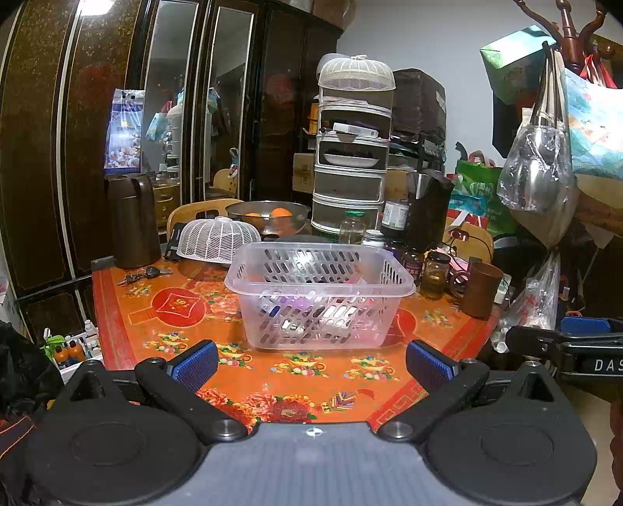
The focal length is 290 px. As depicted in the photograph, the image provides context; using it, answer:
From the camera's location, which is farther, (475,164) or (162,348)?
(475,164)

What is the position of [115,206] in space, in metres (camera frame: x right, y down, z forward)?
(-0.541, -0.192, 0.649)

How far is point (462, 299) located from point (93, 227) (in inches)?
53.04

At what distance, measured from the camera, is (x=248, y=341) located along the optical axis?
1.538 feet

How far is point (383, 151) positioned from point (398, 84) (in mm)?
584

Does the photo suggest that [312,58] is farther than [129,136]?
Yes

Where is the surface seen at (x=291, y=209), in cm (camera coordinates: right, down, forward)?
(-8.2, -25.4, 109.4)

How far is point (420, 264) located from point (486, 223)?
624 millimetres

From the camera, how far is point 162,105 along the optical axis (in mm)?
999

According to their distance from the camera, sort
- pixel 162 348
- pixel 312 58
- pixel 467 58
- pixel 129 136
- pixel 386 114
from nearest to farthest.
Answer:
1. pixel 162 348
2. pixel 386 114
3. pixel 129 136
4. pixel 467 58
5. pixel 312 58

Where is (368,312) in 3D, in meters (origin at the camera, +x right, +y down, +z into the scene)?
(0.087, 0.057, 0.440)

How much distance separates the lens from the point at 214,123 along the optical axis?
4.218 feet

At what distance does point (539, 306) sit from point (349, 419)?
69.7cm

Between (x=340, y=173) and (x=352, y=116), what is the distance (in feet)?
0.60

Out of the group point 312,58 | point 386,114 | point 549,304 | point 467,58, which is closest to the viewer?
point 549,304

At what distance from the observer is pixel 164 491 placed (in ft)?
0.11

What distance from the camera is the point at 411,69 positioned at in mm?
1018

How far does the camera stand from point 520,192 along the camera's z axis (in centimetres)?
57.9

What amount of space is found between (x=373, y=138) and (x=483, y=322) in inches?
23.56

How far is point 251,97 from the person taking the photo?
1271 mm

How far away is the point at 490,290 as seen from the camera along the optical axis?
57.0 centimetres

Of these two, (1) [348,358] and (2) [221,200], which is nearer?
(1) [348,358]

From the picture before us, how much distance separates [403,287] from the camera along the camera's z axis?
16.49 inches
